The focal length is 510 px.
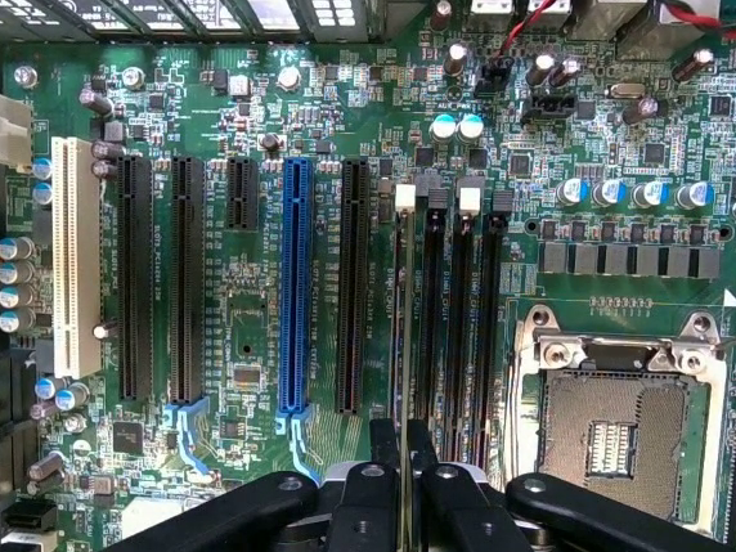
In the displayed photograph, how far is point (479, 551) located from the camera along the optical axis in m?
0.078

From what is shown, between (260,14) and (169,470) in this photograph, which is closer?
(260,14)

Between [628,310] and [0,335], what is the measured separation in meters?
0.237

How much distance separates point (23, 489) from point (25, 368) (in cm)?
5.2

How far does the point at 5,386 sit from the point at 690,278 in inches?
9.77

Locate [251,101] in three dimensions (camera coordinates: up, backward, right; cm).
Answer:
(6.4, -18.6, -4.3)

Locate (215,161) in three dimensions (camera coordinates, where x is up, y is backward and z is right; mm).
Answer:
(42, -187, -56)

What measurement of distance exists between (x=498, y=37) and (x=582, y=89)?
3.4 cm

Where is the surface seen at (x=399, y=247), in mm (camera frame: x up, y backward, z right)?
(10, -183, 11)

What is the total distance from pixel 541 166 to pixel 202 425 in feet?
0.519

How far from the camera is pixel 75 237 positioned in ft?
0.577

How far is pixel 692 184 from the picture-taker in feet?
0.562

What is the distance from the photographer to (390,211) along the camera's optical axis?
184mm

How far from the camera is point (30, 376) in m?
0.188

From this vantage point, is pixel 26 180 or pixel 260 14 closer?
pixel 260 14

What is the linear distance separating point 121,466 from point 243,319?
78mm

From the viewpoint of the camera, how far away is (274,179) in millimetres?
187

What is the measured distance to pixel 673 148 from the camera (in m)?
0.178

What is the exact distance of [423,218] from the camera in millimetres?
182

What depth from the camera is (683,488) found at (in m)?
0.182

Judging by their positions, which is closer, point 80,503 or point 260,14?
point 260,14
